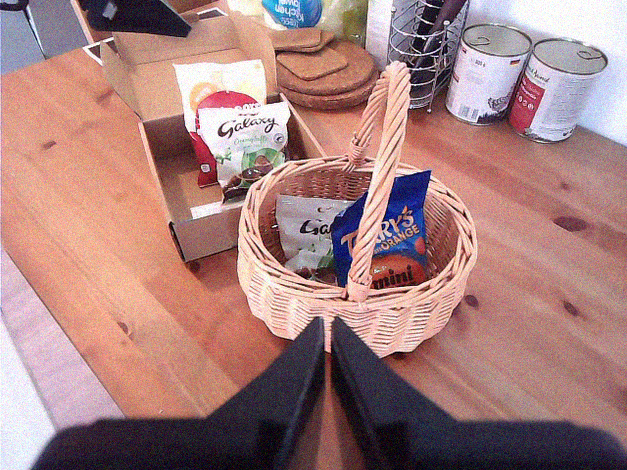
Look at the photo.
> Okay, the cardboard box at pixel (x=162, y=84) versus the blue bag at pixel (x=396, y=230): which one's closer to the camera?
blue bag
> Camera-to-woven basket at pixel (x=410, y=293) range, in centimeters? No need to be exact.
35
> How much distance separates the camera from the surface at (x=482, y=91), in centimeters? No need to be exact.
67
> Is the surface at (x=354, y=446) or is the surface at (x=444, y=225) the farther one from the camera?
surface at (x=444, y=225)
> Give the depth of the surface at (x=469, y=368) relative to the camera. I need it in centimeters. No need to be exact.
44
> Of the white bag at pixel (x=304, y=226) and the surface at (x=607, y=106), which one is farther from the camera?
surface at (x=607, y=106)
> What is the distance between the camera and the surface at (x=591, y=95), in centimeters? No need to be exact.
63
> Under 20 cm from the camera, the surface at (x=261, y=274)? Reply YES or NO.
NO
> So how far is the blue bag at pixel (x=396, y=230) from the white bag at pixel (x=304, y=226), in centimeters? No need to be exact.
10
